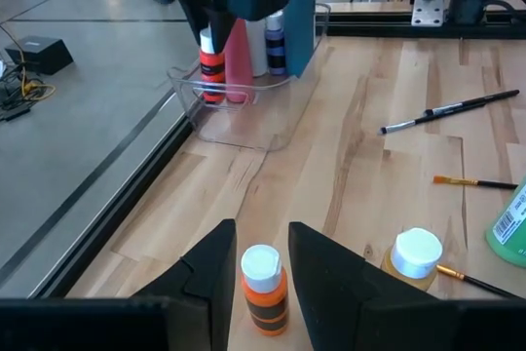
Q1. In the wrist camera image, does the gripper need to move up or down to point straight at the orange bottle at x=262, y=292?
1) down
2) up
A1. 1) down

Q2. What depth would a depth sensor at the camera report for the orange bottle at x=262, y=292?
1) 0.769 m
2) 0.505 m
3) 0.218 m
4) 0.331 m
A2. 3) 0.218 m

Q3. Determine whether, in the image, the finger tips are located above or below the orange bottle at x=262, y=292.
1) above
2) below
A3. 1) above

